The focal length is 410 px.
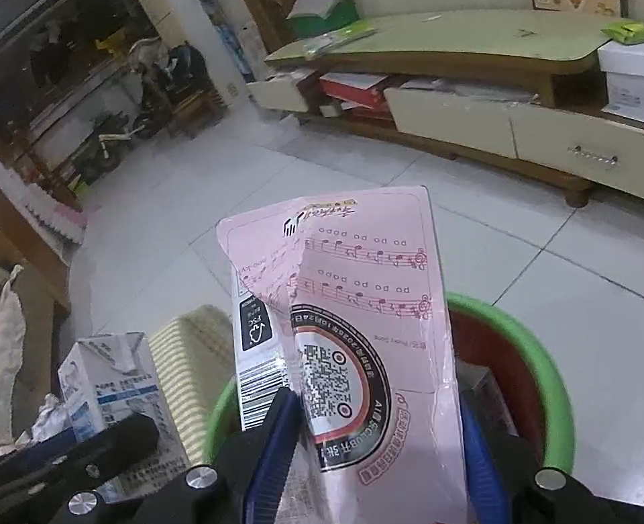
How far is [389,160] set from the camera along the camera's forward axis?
1.428 m

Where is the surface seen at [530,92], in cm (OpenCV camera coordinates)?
(48.7, -42.5, 85.0)

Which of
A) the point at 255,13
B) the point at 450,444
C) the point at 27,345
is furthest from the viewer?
the point at 255,13

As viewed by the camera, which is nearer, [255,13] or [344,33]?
[344,33]

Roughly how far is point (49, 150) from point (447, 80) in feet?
14.099

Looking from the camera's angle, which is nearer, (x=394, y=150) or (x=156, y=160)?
(x=394, y=150)

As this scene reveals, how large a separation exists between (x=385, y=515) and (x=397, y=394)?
0.034 metres

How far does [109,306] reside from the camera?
1685mm

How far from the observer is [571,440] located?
0.170m

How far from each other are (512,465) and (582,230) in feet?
3.182

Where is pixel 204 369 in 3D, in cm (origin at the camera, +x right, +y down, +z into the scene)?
(-12.9, 11.3, 42.5)

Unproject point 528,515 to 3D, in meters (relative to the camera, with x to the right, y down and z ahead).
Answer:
(0.039, 0.049, 0.062)

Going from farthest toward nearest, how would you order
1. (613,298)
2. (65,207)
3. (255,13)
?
(65,207)
(255,13)
(613,298)

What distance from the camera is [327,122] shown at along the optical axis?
182.1cm

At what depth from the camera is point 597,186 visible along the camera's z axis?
0.909 metres

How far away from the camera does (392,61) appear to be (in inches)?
44.79

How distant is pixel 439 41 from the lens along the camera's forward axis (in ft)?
3.247

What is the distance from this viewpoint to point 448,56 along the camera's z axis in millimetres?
933

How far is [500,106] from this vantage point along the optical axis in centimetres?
91.4

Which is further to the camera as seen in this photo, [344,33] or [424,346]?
[344,33]

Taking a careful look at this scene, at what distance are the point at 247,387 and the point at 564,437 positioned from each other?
0.160 metres

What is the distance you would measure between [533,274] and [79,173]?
4474mm

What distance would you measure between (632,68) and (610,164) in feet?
0.758
